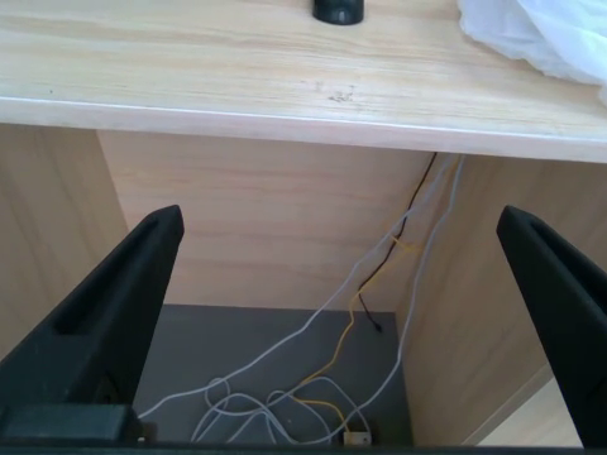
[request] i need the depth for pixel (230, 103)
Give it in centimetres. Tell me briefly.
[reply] The scene depth at pixel (230, 103) is 30.3 cm.
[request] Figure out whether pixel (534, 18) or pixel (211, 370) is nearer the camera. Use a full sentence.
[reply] Of the two, pixel (211, 370) and pixel (534, 18), the one nearest the camera is pixel (534, 18).
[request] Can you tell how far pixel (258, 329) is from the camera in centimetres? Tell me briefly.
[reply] Pixel (258, 329) lies at roughly 116.6 cm from the camera.
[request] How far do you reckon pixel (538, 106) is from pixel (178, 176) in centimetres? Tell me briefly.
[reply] The 3D distance between pixel (538, 106) and pixel (178, 176) comes to 72.0 cm.
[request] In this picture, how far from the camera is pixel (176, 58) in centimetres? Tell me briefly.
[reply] The camera is separated from pixel (176, 58) by 33.6 cm.
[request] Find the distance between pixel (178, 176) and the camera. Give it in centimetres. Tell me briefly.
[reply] The range from the camera to pixel (178, 176) is 88.7 cm.
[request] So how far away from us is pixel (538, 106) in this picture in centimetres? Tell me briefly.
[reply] The range from the camera to pixel (538, 106) is 33.1 cm.
